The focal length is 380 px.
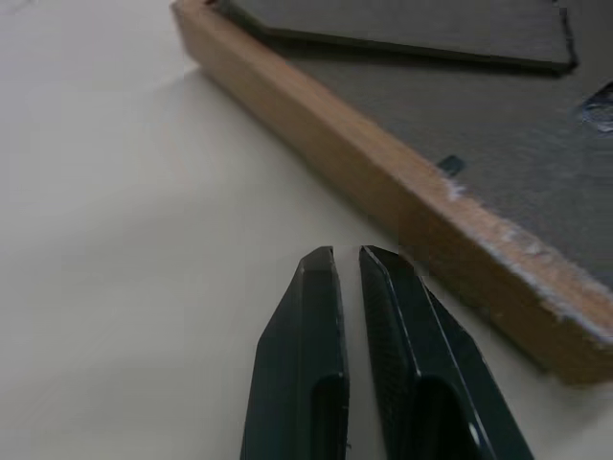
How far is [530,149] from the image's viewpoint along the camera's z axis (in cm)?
10.3

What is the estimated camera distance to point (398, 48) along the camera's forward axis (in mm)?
118

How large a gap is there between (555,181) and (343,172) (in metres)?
0.055

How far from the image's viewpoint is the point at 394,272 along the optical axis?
0.080 m

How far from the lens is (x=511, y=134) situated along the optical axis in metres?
0.106

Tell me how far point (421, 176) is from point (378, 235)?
23 millimetres

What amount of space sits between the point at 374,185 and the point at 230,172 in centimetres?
5.3

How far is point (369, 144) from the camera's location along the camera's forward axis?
92 millimetres

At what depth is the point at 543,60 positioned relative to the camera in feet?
0.408

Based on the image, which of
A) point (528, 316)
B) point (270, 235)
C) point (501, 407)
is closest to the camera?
point (501, 407)

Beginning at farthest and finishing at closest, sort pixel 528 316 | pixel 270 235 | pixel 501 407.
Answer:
pixel 270 235 → pixel 528 316 → pixel 501 407

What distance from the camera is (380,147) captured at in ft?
0.301

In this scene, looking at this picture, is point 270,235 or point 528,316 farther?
point 270,235

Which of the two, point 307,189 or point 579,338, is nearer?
point 579,338

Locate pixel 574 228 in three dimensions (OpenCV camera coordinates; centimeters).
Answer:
(6.4, -0.1, 9.0)

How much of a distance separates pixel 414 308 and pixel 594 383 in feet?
0.136

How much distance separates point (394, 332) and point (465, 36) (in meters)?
0.108

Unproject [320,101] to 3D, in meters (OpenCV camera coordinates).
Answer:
(0.004, -0.035, 0.101)

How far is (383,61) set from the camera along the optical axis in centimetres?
12.1

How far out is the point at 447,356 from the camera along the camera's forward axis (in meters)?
0.060

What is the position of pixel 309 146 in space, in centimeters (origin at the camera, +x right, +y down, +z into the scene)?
(0.1, -2.4, 10.8)

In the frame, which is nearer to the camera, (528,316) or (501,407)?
(501,407)

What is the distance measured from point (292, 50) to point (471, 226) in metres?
0.083
